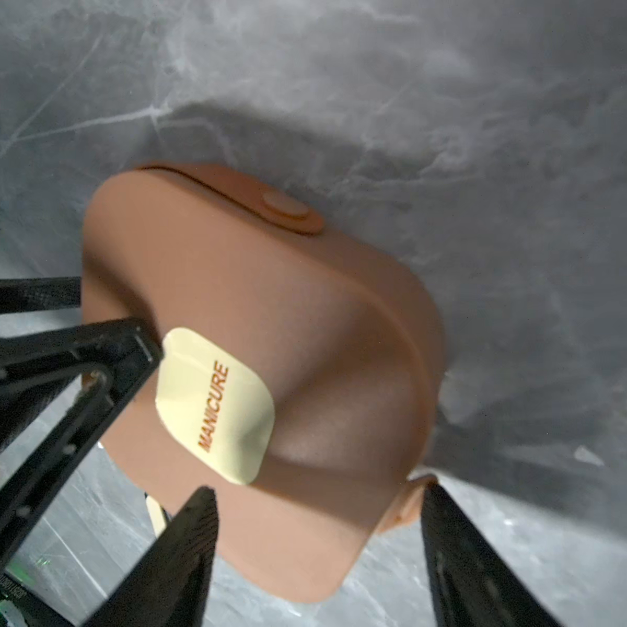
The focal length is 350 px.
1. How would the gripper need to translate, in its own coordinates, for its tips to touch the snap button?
0.5 centimeters left, 7.0 centimeters up, 2.4 centimeters forward
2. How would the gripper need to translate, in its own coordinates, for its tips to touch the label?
2.4 centimeters left, 2.3 centimeters up, 1.3 centimeters forward
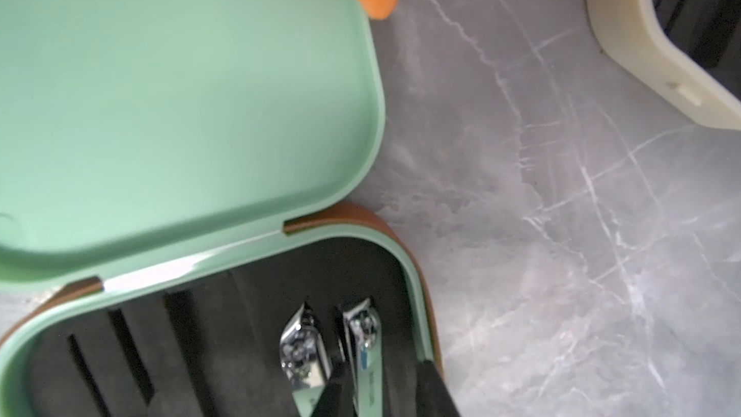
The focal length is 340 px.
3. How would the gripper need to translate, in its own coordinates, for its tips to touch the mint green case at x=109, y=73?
6.3 centimeters left, 7.4 centimeters up, 2.2 centimeters forward
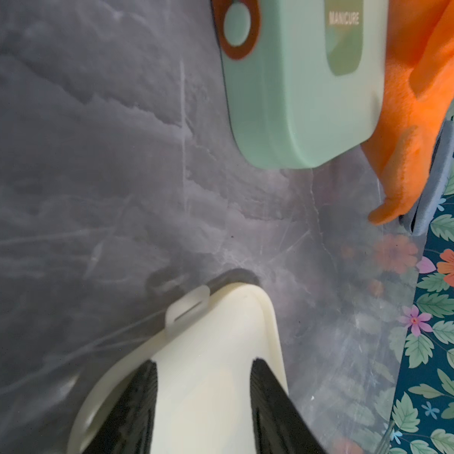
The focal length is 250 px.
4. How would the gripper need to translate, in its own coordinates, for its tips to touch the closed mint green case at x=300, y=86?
3.4 centimeters right, 9.0 centimeters up, 4.5 centimeters forward
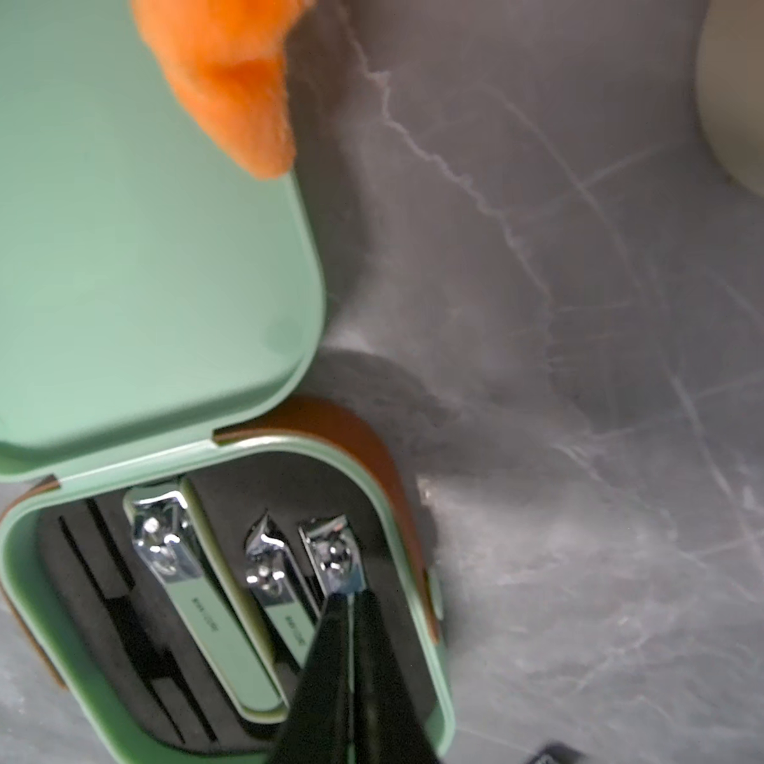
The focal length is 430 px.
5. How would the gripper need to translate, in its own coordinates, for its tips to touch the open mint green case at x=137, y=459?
4.5 centimeters left, 2.7 centimeters up, 1.8 centimeters forward
